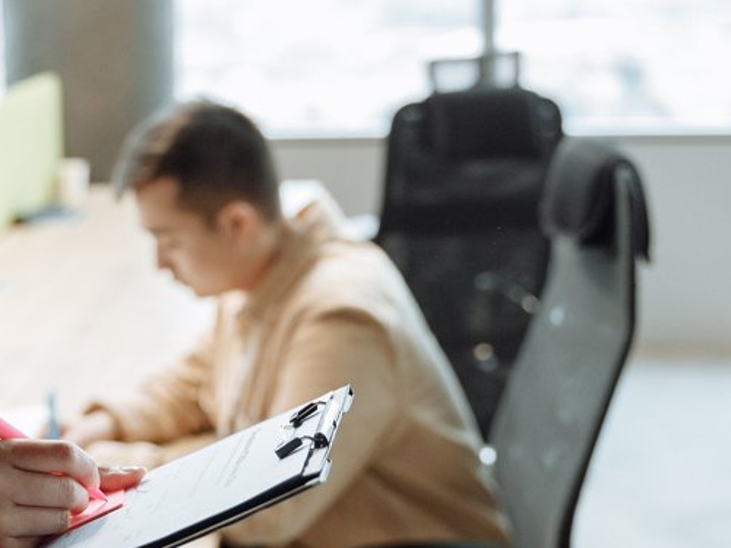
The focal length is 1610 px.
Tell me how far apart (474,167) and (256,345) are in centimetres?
141

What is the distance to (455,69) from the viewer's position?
4.00 m

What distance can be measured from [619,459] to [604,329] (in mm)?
2695

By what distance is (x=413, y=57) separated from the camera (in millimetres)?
6067

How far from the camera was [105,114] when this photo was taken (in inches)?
194

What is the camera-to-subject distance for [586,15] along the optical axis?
599cm

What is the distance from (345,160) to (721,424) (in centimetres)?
169

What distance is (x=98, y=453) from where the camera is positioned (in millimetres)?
2210

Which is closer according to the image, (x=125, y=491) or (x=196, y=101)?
(x=125, y=491)

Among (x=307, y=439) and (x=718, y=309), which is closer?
(x=307, y=439)

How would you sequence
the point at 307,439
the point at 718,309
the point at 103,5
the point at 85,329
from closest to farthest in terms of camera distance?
the point at 307,439 → the point at 85,329 → the point at 103,5 → the point at 718,309

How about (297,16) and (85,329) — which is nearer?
(85,329)

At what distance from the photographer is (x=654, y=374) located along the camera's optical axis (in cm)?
558

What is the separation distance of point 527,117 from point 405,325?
147cm

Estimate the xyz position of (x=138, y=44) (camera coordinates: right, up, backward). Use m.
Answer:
(-0.70, 0.71, -4.93)

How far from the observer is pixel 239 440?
3.46ft

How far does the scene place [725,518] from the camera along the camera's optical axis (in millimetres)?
4196

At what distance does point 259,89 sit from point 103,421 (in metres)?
3.87

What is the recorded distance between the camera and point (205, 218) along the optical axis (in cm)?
213

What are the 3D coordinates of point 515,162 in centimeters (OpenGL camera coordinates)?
(32, 24, -345)

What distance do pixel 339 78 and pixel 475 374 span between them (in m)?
3.02

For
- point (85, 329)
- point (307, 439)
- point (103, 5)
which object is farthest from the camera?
point (103, 5)

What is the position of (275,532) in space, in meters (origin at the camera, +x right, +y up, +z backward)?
(-0.11, -0.32, -1.99)
